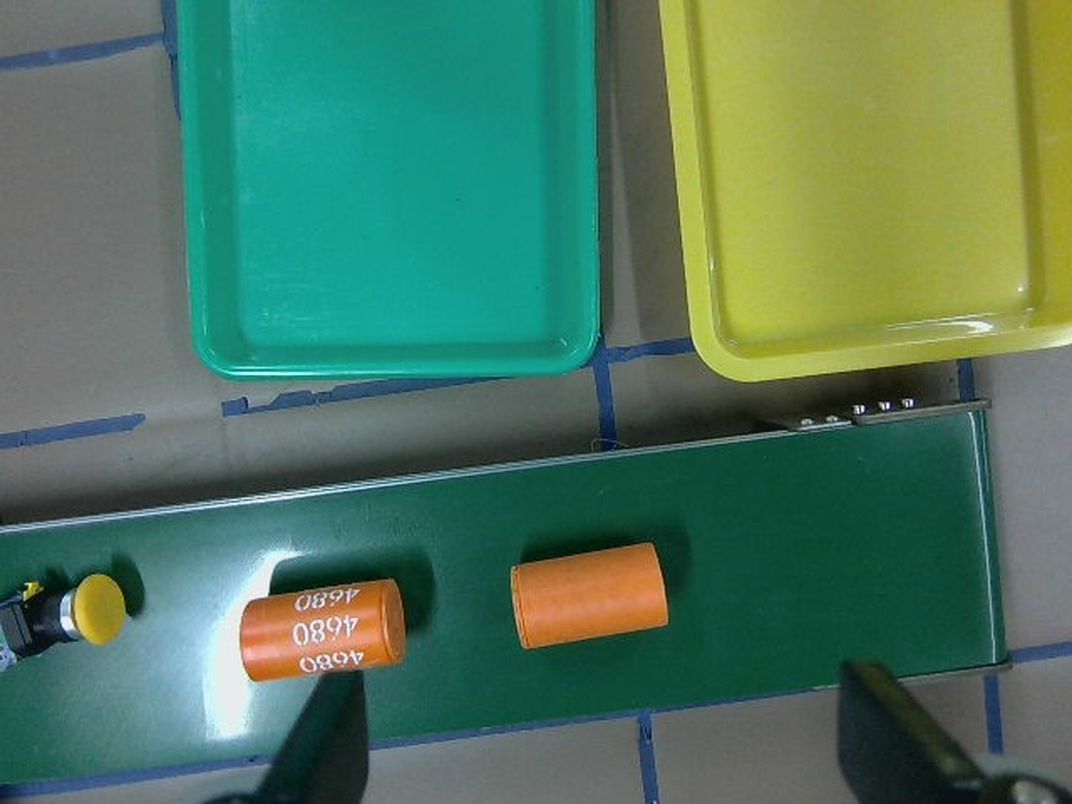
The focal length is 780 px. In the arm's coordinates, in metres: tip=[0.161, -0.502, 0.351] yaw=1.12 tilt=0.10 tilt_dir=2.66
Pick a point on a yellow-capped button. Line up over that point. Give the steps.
Yellow-capped button: at (97, 607)
Spot straight below the gripper: (561, 498)
Error right in the picture ≈ -0.261 m
Error up in the picture ≈ -0.053 m
Picture right, in the arm's axes = (cos(yaw), sin(yaw)) = (cos(1.12), sin(1.12)) = (0.436, 0.900)
Picture up, in the arm's axes = (-sin(yaw), cos(yaw)) = (-0.900, 0.436)
Move = error right × picture right + error up × picture up = -0.261 × (0.436, 0.900) + (-0.053) × (-0.900, 0.436) = (-0.066, -0.258) m
Target = tip + move = (0.161, -0.502) + (-0.066, -0.258) = (0.095, -0.760) m
Length of the move = √((-0.066)² + (-0.258)²) = 0.266 m
Lined up before moving (within 0.02 m)? 0.266 ≥ 0.02, so no
